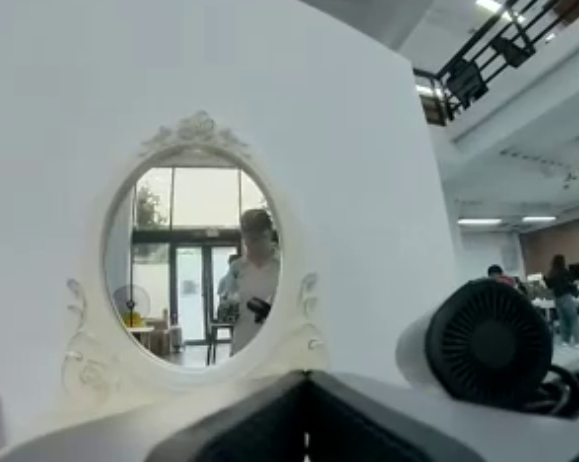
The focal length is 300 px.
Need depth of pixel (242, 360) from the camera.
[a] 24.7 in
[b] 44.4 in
a

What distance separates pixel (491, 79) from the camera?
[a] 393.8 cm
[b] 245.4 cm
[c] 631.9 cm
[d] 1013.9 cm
b

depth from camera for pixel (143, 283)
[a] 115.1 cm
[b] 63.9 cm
b

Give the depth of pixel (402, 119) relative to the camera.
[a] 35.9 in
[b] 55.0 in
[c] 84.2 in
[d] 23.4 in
a

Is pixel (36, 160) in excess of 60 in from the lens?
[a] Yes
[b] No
b

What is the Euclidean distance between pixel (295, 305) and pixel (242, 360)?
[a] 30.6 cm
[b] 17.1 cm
b

